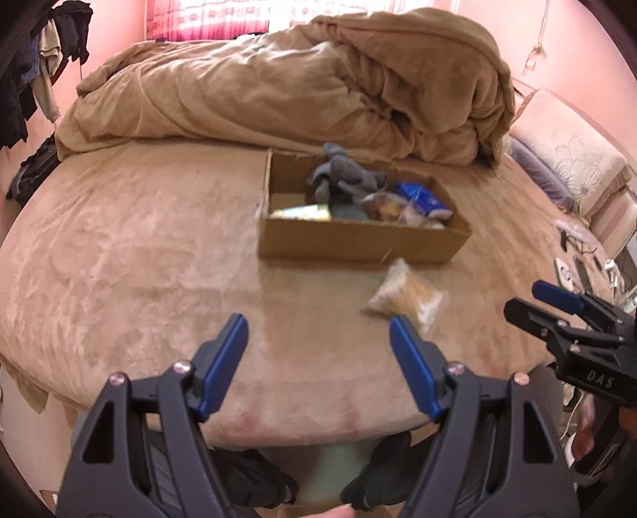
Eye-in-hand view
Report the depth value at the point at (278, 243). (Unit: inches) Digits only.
9.6
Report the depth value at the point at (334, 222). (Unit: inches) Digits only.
8.7
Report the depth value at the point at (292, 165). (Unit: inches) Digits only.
11.8
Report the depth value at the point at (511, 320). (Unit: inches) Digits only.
5.0
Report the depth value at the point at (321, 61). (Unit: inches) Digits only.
13.2
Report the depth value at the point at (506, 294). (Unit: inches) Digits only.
11.6
